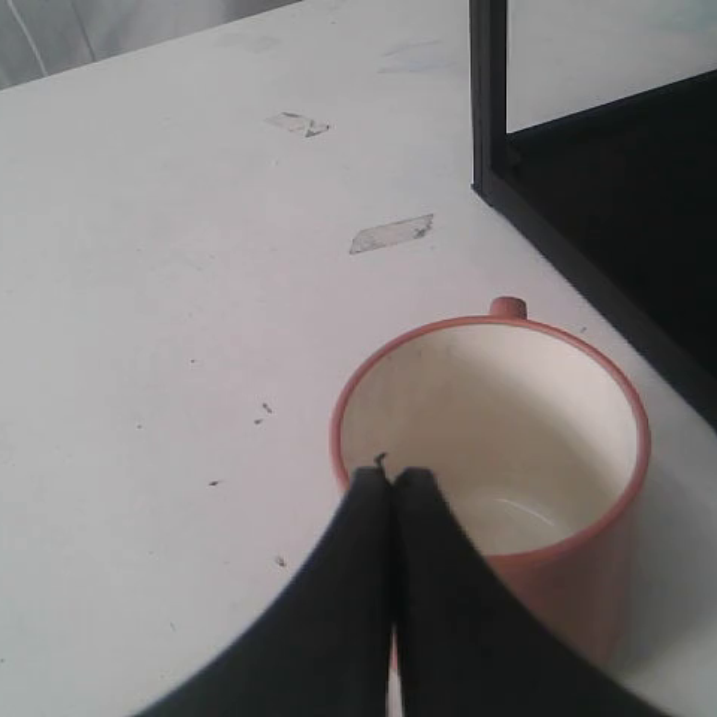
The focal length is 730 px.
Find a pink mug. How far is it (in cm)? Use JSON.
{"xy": [526, 424], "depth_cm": 23.4}
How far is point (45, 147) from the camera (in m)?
0.552
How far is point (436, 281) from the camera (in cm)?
37.7
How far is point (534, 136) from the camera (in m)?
0.425
